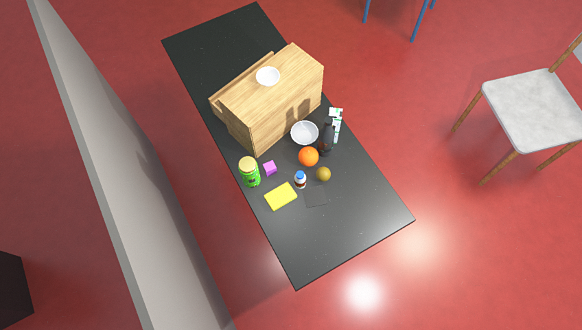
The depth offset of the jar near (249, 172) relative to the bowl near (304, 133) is -0.23 m.
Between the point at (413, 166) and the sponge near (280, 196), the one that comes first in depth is the sponge near (280, 196).
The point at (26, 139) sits 2.42 m from the camera.
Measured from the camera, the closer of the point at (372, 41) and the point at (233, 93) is the point at (233, 93).
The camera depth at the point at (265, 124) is 1.36 m.
